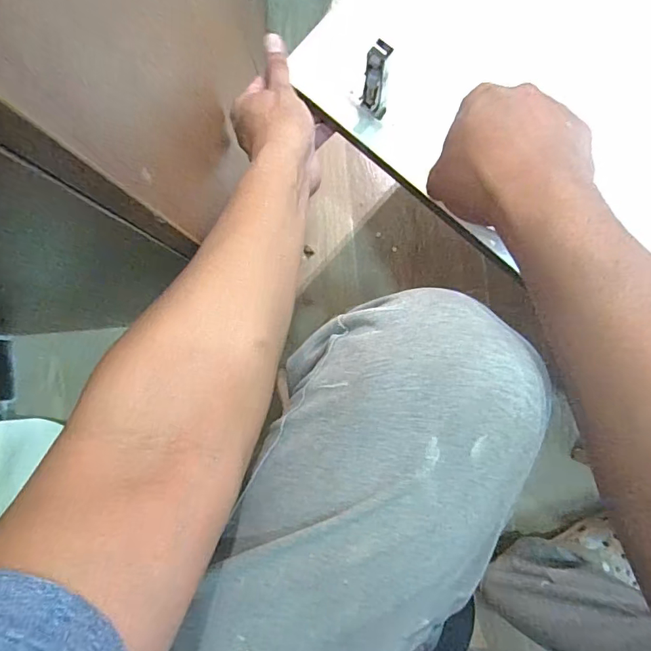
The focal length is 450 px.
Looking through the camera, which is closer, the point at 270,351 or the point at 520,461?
the point at 520,461

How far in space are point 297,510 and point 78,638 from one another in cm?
12.2

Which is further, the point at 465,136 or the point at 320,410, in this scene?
the point at 465,136

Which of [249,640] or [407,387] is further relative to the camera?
[249,640]

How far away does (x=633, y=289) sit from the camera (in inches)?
7.79

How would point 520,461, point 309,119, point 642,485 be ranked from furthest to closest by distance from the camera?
point 309,119 > point 520,461 > point 642,485

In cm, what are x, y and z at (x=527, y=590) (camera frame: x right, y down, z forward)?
(26.6, 35.0, 59.4)

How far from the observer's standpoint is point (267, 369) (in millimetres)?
273

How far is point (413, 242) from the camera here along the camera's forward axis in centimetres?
73.2

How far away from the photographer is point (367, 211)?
74.3 cm

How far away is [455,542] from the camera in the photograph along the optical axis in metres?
0.238

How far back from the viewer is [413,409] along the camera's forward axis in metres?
0.220

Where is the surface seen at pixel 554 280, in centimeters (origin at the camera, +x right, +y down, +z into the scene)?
(11.0, -2.2, 21.7)

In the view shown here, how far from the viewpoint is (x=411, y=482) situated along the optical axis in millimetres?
220

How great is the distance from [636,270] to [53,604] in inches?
10.09

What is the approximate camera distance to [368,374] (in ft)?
0.767

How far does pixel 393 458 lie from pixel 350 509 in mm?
36

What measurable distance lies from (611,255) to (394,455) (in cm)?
13.7

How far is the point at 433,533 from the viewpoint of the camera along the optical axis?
0.230 meters

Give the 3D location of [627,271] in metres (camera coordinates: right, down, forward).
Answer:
(0.134, -0.024, 0.201)

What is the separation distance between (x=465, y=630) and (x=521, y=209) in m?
0.301

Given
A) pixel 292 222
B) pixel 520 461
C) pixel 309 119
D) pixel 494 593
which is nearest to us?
pixel 520 461
